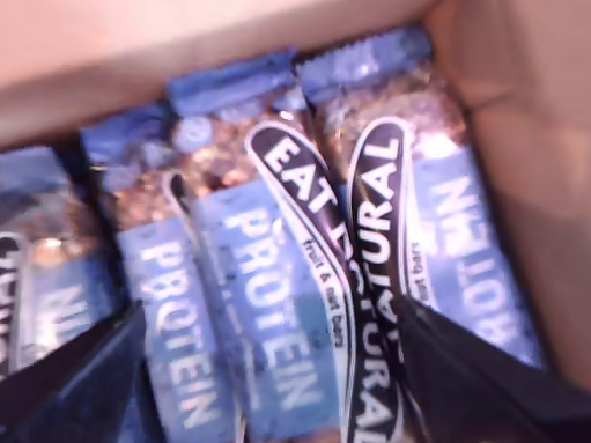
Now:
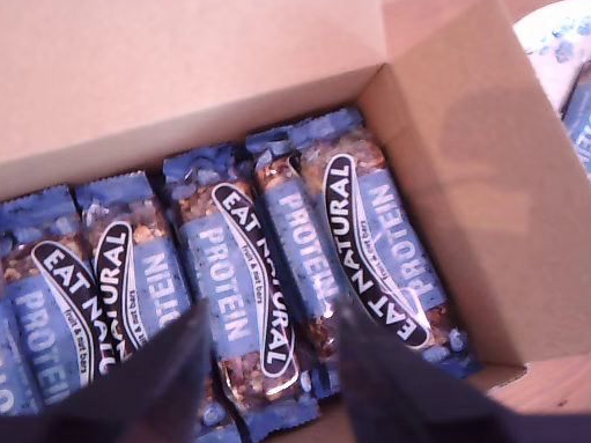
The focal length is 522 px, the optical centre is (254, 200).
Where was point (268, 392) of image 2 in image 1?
out of view
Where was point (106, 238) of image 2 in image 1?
out of view
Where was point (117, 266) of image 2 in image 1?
[3, 306]
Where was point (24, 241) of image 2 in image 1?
out of view
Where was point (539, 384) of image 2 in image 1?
out of view
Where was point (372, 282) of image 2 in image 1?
hidden
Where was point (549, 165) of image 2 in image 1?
out of view
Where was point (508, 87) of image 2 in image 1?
out of view
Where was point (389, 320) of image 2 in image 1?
hidden
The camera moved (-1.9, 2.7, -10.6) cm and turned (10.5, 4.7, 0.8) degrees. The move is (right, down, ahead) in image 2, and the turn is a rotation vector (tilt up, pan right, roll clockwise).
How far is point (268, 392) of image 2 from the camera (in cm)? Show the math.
Match in image 1: out of view, so can't triangulate
Depth ≈ 23.9 cm
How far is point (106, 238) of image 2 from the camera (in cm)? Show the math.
Match in image 1: out of view, so can't triangulate
Depth ≈ 24.4 cm
